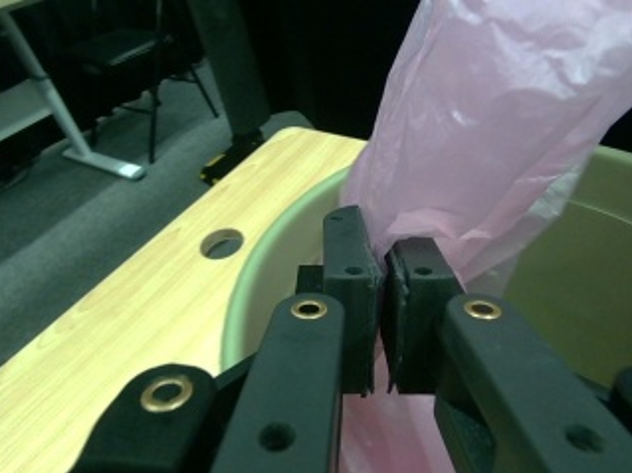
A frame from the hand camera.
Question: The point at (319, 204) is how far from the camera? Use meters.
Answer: 0.21m

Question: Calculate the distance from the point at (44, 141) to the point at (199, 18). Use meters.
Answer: 1.14m

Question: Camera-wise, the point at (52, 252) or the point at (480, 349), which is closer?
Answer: the point at (480, 349)

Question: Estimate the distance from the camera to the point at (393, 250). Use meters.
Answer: 0.10m

